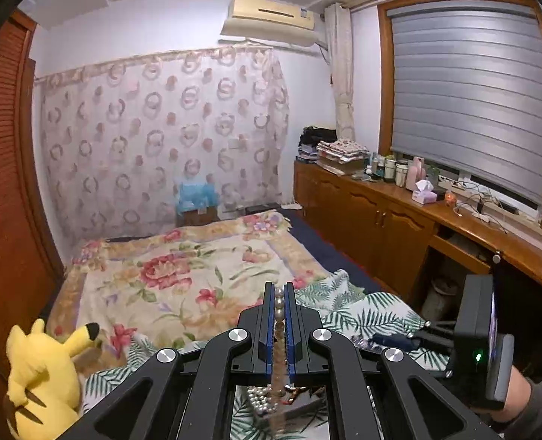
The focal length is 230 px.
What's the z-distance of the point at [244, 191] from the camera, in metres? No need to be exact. 2.2 meters.
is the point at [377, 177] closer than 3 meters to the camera Yep.
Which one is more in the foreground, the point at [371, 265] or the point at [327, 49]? The point at [371, 265].
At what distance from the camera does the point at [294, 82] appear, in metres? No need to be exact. 2.0 meters.
